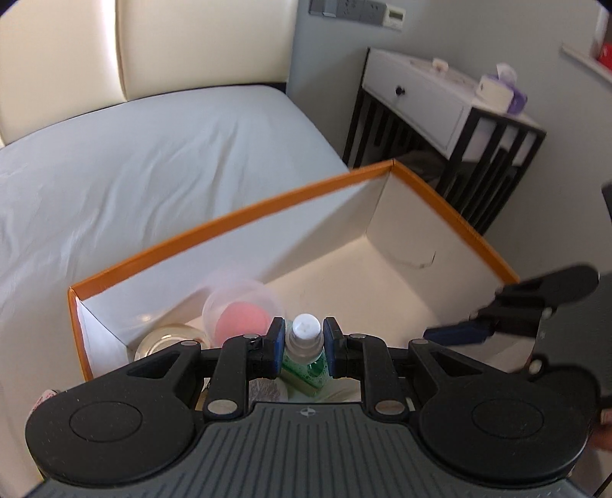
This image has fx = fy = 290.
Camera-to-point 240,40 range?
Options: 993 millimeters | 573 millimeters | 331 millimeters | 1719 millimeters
573 millimeters
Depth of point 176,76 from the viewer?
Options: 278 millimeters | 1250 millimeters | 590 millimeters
590 millimeters
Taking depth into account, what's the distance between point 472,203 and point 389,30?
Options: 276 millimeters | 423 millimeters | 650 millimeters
650 millimeters
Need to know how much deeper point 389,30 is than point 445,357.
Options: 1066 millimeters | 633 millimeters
633 millimeters
